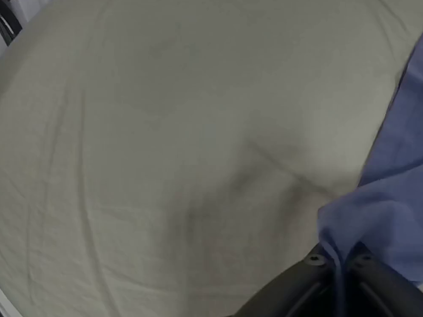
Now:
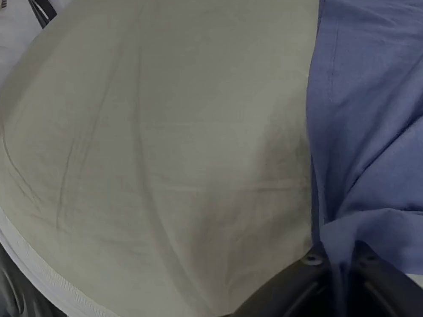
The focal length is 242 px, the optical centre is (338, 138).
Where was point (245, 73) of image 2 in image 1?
[187, 133]
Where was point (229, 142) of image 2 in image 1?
[172, 231]
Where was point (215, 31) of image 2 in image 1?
[158, 69]
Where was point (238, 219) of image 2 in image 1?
out of view
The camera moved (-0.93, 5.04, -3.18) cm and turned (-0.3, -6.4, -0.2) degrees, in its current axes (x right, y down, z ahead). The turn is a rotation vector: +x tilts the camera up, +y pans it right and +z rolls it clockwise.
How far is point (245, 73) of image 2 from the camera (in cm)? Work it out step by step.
Match in image 1: (187, 133)
Lens distortion: too large to triangulate
Depth by eye ≈ 19.0 cm
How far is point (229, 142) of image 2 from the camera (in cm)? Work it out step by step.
Match in image 1: (172, 231)
Lens distortion: too large to triangulate
Depth by eye ≈ 15.5 cm
